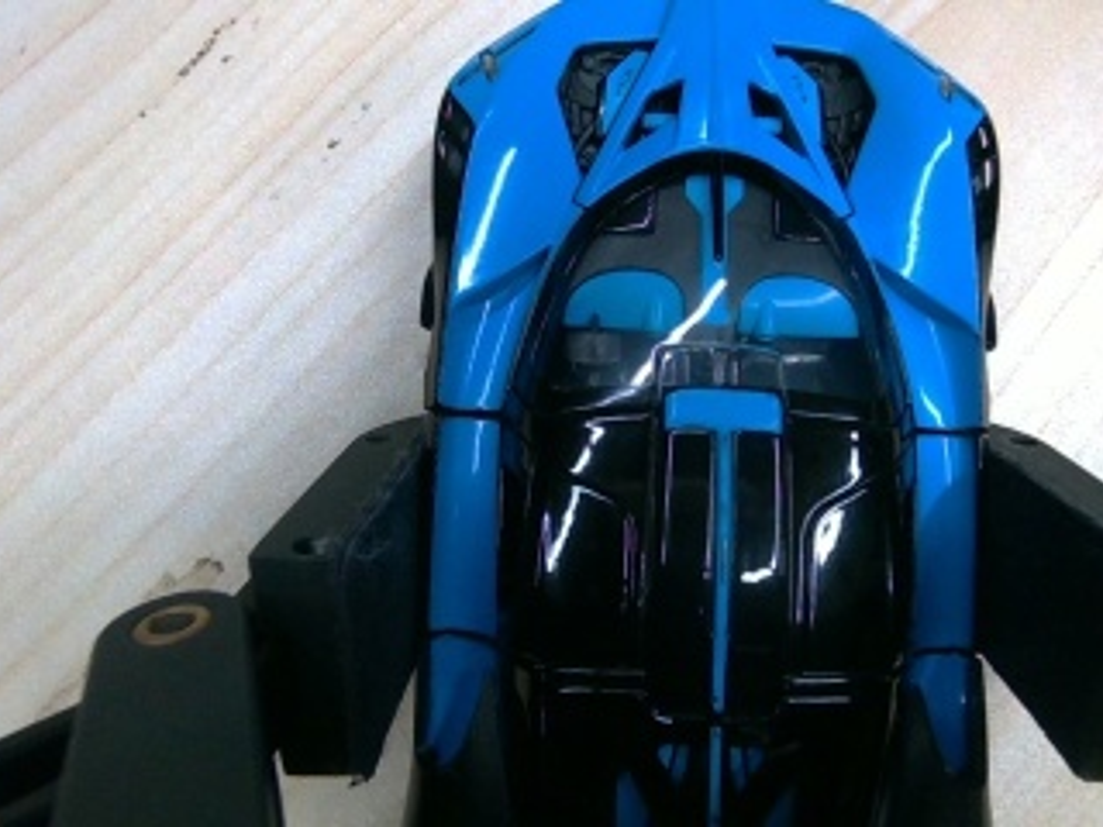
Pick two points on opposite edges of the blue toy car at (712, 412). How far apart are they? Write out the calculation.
Actual size ≈ 5.8 cm
Edges: (427, 408), (982, 416)
Size in pixels = √((982 - 427)² + (416 - 408)²) = 555 px
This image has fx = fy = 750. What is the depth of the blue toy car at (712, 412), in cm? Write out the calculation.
Depth = focal length · actual size / size in pixels = 750 · 5.8 / 555 = 7.8 cm
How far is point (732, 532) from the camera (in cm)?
6.8
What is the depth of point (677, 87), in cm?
8.1
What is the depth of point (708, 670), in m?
0.07
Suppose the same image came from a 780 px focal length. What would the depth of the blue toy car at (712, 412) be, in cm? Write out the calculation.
Depth = focal length · actual size / size in pixels = 780 · 5.8 / 555 = 8.2 cm
